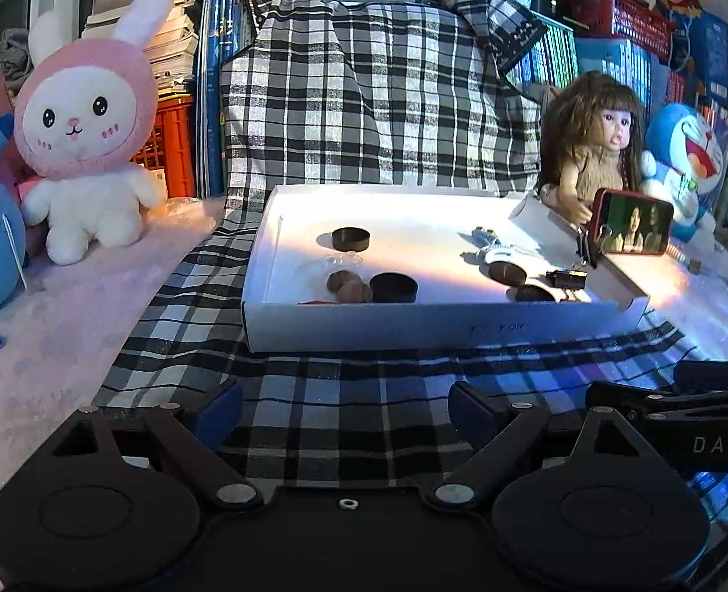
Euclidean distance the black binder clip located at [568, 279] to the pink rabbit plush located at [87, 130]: 45.2 centimetres
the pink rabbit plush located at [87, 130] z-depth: 24.8 centimetres
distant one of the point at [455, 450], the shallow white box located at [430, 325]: The shallow white box located at [430, 325]
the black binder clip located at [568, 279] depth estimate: 28.6 centimetres
